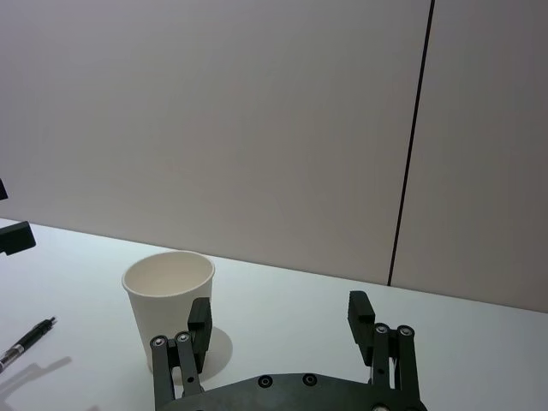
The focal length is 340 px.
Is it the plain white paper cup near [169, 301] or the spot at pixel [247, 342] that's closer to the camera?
plain white paper cup near [169, 301]
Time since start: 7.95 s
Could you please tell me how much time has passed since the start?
7.95 seconds.
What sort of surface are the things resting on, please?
They are resting on a smooth, white, flat surface.
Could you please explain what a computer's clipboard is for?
It temporarily holds text, images or files that you have copied or cut so that you can paste them elsewhere.
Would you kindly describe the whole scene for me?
A dark gripper with two open fingers reaches in from the bottom of the view, with a plain cup standing near its left finger. A pen lies at the left, and part of another dark object shows at the left edge. Behind them is a plain, pale upright surface with a thin dark line running down it.
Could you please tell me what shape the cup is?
The cup is round and tapers so that it is narrower towards the bottom.
